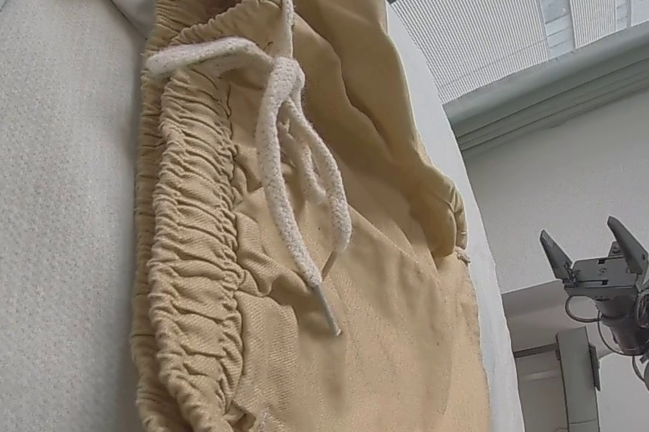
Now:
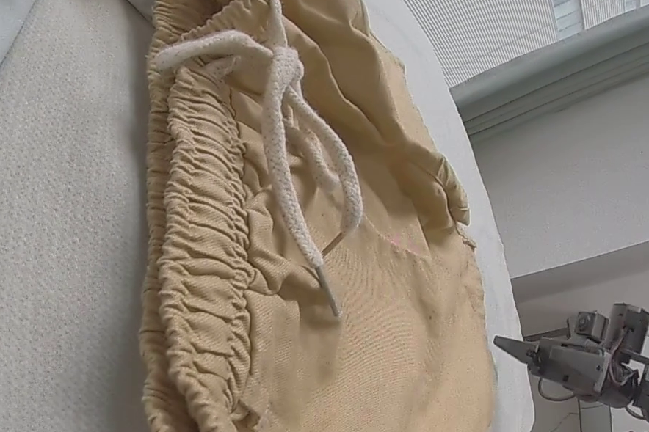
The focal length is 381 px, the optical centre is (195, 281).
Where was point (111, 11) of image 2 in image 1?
[95, 16]
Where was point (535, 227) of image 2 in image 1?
[524, 244]
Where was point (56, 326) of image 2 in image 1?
[15, 398]
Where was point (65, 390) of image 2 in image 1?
out of view
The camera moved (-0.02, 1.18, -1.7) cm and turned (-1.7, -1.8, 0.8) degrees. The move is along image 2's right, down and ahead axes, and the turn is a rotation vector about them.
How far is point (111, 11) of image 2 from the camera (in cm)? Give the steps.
In image 1: (95, 16)
Lens distortion: too large to triangulate
Estimated depth ≈ 13.1 cm
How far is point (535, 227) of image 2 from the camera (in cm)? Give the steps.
In image 1: (524, 244)
Lens distortion: too large to triangulate
Estimated depth ≈ 145.9 cm
